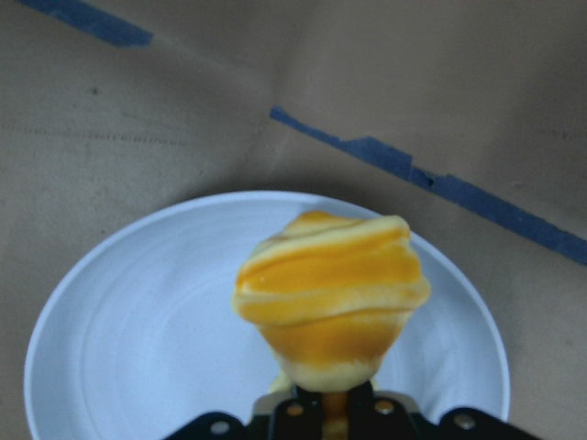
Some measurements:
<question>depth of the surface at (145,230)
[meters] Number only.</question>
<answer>0.153</answer>
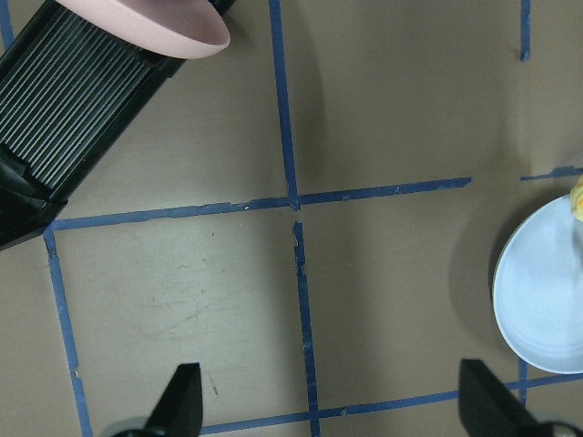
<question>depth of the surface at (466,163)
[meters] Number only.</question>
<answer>0.430</answer>
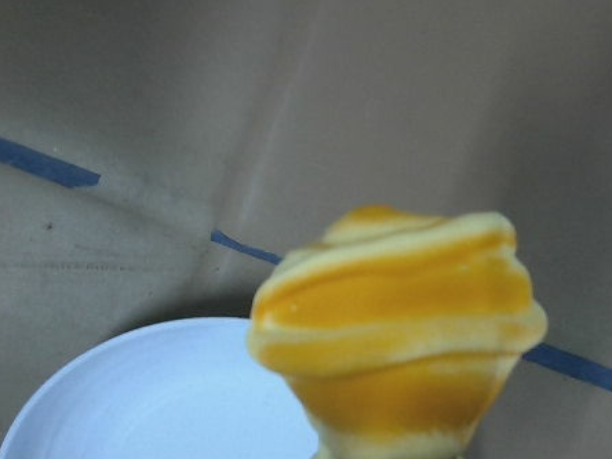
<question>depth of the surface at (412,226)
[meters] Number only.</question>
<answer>0.176</answer>
